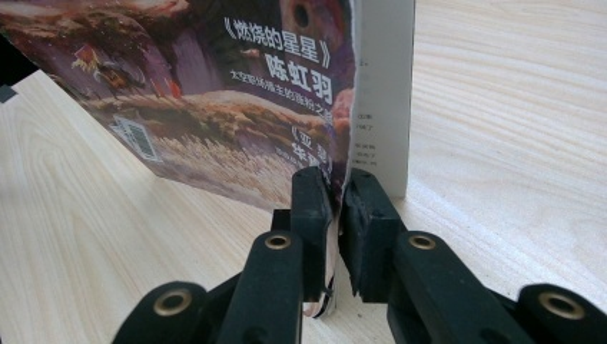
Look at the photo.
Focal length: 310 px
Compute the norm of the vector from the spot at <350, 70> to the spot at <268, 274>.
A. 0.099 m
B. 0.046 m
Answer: B
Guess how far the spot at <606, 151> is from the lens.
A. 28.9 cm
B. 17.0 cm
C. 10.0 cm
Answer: B
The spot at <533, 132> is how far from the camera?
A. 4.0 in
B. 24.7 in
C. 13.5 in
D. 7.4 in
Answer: D
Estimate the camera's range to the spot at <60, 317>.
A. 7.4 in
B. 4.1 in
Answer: A
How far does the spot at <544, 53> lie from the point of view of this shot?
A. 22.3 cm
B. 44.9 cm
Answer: A
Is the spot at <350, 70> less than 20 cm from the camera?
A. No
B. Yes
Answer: B
